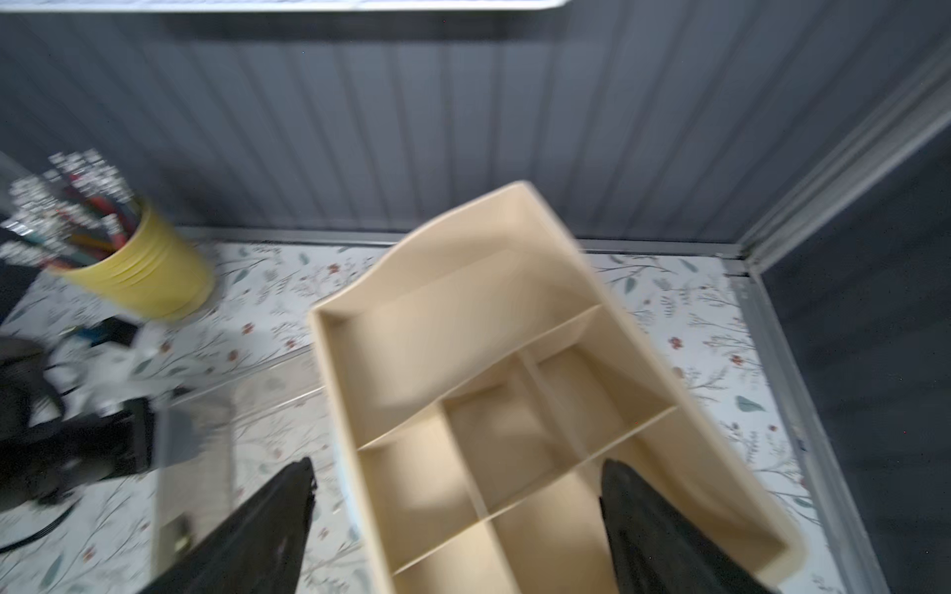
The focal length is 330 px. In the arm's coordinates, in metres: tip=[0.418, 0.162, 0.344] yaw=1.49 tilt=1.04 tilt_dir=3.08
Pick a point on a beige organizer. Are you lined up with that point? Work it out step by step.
Beige organizer: pixel (497, 378)
Spot straight below the gripper: (469, 501)
Offset right in the picture ≈ 0.017 m
Offset up in the picture ≈ 0.059 m
Picture right, in the arm's axes = (cos(yaw), sin(yaw)) = (cos(1.49), sin(1.49)) = (0.081, 0.997)
Picture up, in the arm's axes = (-sin(yaw), cos(yaw)) = (-0.997, 0.081)
Move = offset right · picture right + offset up · picture up = 0.017 · (0.081, 0.997) + 0.059 · (-0.997, 0.081) = (-0.057, 0.022) m
Goal = tip + move = (0.418, 0.162) + (-0.057, 0.022) = (0.361, 0.184) m
Length of the move = √((-0.057)² + 0.022²) = 0.061 m
Lined up (within 0.02 m)? 0.061 ≥ 0.02, so no
